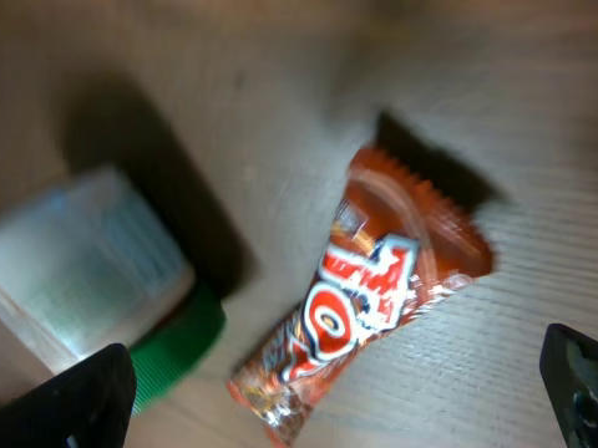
depth reading for the spot at (442, 424) (millimetres) = 185
the spot at (507, 286) vs the spot at (171, 184) closest = spot at (507, 286)
the spot at (388, 281)-the spot at (201, 207) closer to camera = spot at (388, 281)
viewer distance to the spot at (501, 289) (millimetres) = 138
3D distance between the spot at (201, 207) and the spot at (501, 289) (millimetres) = 124
measured depth of the spot at (244, 31) (millimetres) = 131
real distance the spot at (171, 184) to the spot at (442, 424) (millimetres) = 166
